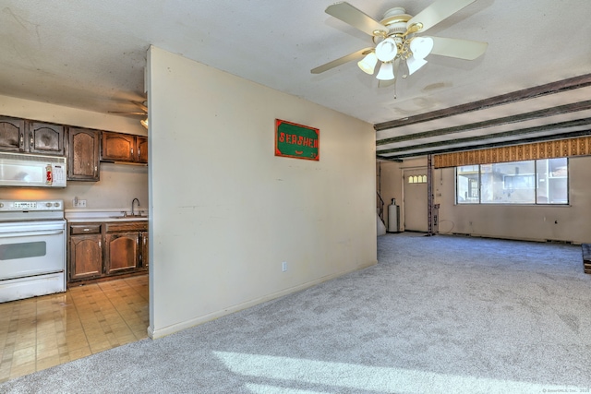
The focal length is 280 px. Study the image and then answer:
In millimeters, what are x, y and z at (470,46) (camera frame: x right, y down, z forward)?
(1161, -998, 1833)

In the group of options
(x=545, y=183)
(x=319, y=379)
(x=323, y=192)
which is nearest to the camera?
(x=319, y=379)

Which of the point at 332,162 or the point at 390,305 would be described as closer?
the point at 390,305

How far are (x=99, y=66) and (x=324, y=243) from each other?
330 centimetres

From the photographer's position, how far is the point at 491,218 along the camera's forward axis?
25.3 ft

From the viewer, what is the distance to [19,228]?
3.31m

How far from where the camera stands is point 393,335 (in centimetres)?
239

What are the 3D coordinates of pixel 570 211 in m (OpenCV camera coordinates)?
(6.48, 0.35, 6.52)

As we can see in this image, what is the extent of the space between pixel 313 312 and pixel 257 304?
2.17ft

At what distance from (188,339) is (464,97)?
435 centimetres

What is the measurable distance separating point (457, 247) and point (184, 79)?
21.5ft

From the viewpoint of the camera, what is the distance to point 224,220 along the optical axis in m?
2.89

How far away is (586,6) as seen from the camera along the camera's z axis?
6.40 ft

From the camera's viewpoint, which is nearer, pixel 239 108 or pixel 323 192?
pixel 239 108

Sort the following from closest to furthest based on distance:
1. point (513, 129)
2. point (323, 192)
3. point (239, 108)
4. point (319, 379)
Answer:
point (319, 379) → point (239, 108) → point (323, 192) → point (513, 129)

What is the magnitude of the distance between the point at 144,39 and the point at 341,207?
10.3 feet

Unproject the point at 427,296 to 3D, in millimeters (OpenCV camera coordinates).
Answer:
(1568, 1188, 3293)

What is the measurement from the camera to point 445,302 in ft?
10.2

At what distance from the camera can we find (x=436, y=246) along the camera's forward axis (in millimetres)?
6566

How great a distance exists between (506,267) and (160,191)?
17.5 feet

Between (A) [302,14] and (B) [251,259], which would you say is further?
(B) [251,259]

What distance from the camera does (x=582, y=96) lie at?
149 inches

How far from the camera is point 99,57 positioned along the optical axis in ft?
8.39
